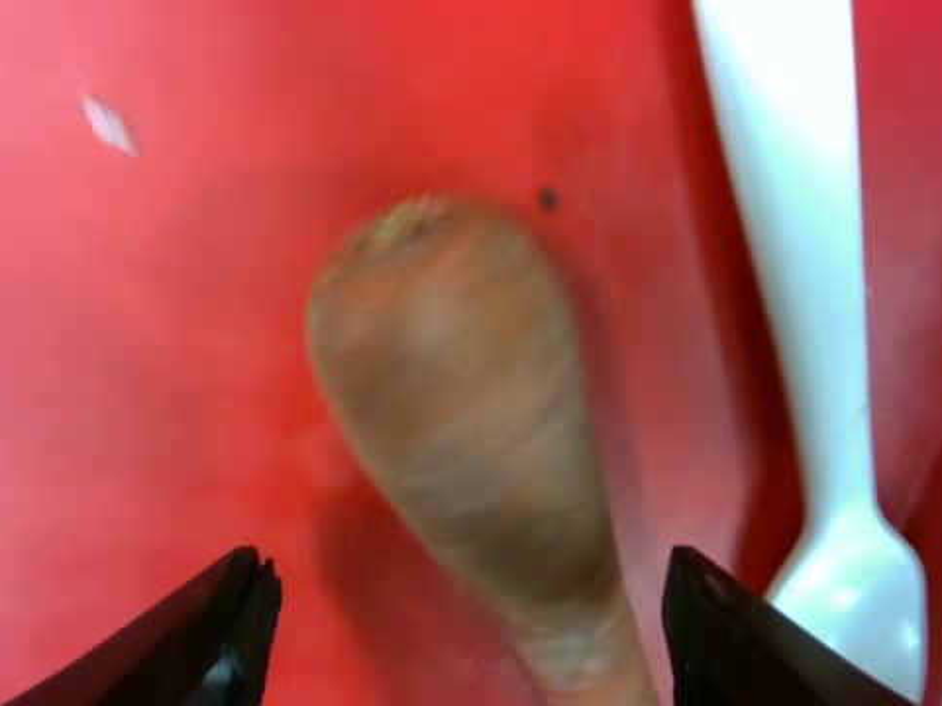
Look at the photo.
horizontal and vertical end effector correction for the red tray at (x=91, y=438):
61 mm left; 14 mm up
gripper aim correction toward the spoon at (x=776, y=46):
45 mm right; 72 mm up
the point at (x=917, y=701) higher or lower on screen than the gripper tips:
lower
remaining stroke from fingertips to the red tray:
16 mm
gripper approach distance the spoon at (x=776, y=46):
30 mm
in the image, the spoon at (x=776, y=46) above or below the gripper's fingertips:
above
